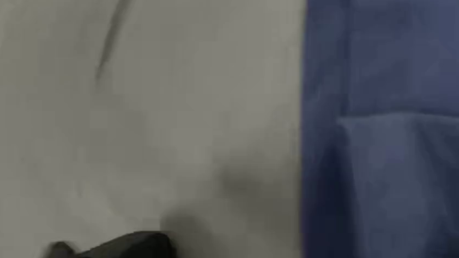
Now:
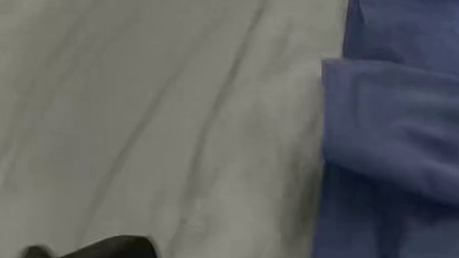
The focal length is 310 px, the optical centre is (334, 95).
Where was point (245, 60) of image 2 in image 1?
[124, 38]
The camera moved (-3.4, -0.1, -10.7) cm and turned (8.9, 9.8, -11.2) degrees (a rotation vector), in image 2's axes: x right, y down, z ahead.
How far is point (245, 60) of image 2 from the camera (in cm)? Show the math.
Match in image 1: (124, 38)
Lens distortion: too large to triangulate
Estimated depth ≈ 19.6 cm
